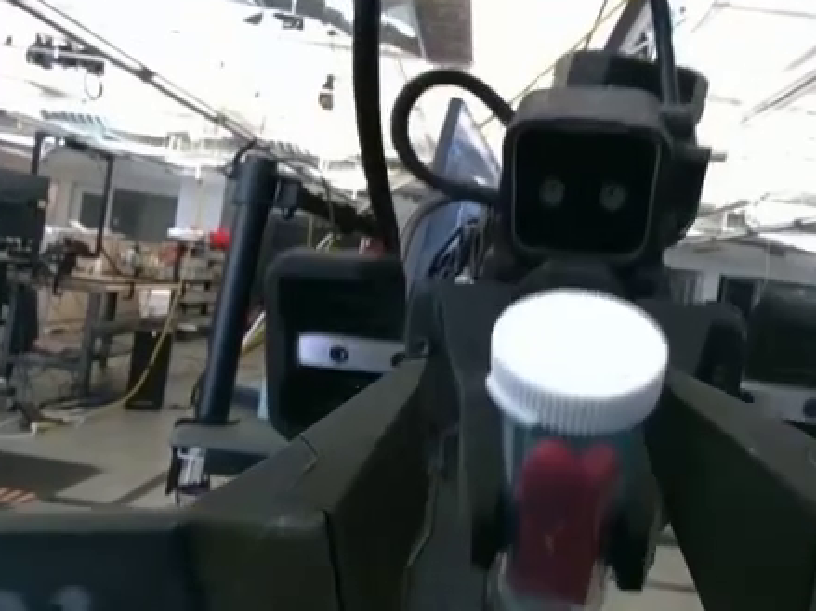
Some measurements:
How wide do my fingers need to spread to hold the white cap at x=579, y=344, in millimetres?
~24 mm
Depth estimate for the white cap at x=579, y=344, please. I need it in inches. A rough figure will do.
~3 in
